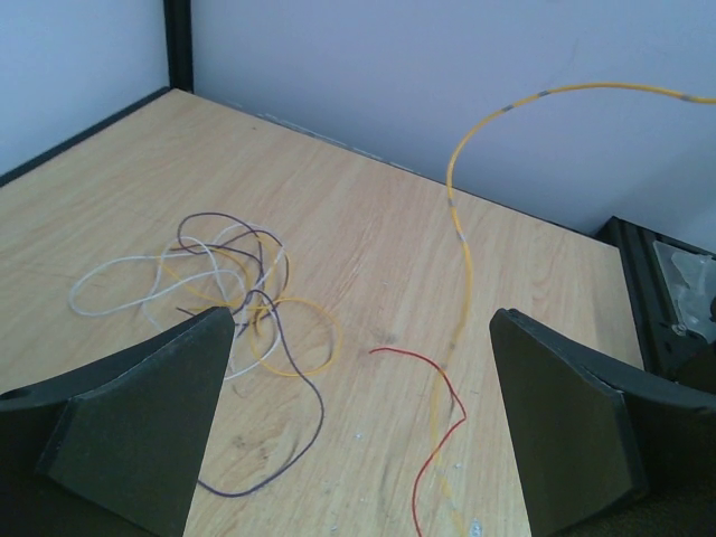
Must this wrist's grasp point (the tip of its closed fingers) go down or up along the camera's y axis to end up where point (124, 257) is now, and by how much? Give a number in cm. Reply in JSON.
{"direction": "up", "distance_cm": 2.9}

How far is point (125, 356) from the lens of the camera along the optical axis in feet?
0.321

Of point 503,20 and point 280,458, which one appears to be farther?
point 503,20

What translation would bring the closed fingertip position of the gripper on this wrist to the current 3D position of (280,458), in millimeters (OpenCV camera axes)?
(-52, 122, 174)

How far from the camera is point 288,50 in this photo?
0.649m

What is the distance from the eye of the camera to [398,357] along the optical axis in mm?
410

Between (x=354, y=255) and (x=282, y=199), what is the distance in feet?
0.392

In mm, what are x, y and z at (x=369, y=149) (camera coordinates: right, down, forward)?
(18, -196, 714)

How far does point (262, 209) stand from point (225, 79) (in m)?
0.326

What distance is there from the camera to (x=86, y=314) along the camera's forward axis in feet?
1.215

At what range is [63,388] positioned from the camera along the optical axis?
7.7 cm

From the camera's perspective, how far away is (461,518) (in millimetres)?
319

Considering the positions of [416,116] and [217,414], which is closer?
[217,414]

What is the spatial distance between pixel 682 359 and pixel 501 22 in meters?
0.450

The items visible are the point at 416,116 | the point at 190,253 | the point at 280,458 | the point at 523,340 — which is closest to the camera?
the point at 523,340

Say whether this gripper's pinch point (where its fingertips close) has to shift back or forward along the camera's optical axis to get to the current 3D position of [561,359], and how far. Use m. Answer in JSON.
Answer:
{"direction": "back", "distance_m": 0.054}

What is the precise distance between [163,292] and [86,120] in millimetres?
331

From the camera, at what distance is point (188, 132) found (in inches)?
23.17

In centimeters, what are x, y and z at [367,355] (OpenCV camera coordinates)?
(0.8, 7.9, 40.3)

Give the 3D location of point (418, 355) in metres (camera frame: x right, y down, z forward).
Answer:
(0.057, 0.081, 0.414)

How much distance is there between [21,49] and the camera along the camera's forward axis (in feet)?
1.509

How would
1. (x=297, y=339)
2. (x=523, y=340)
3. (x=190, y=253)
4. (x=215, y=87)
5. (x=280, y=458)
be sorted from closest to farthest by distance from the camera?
(x=523, y=340), (x=280, y=458), (x=297, y=339), (x=190, y=253), (x=215, y=87)

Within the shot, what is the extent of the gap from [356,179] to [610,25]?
0.356m

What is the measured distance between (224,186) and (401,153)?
301 mm

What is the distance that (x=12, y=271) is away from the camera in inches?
15.13

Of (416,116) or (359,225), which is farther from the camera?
(416,116)

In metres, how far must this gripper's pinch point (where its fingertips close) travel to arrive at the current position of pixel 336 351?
0.255
